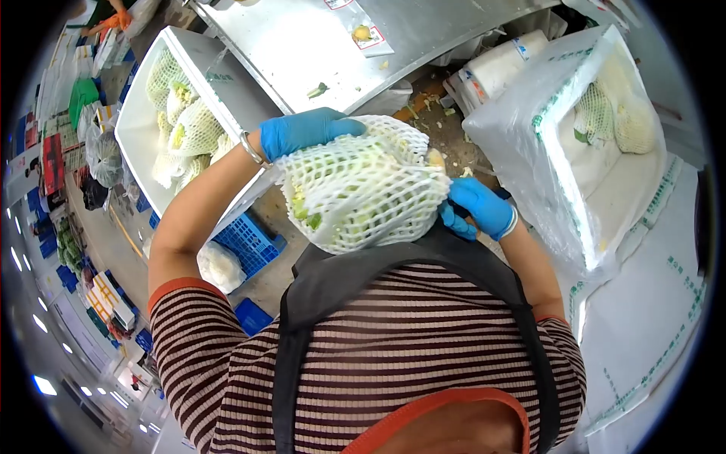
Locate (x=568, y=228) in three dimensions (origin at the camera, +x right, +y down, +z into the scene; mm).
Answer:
(456, 7, 349)

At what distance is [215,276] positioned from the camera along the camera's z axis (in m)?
1.355

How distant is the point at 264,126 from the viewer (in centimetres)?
24.3

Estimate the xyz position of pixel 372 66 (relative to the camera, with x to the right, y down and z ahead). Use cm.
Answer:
(3.5, -39.7, 48.5)

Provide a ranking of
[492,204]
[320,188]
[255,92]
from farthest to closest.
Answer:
[255,92] → [492,204] → [320,188]

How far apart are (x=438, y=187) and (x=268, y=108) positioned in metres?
0.515

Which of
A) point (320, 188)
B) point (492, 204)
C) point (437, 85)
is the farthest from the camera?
point (437, 85)

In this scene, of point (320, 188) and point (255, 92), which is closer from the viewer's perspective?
point (320, 188)

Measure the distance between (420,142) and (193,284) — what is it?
1.107ft

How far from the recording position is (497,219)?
29.2 cm

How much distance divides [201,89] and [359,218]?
48.7cm

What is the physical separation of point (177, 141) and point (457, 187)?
2.135ft

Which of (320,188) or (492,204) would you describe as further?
(492,204)

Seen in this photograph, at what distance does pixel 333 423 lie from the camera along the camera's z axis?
0.111 meters

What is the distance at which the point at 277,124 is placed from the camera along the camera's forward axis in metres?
0.246

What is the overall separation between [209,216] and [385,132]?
0.857 ft

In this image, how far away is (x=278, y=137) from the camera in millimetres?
251

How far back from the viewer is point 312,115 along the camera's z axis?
27.4 cm

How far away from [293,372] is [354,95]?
57.2 cm

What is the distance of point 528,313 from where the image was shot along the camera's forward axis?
0.556 ft

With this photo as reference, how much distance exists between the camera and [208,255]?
1.334 m

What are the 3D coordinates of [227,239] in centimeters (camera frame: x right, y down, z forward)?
(-98.8, 11.2, 156.1)
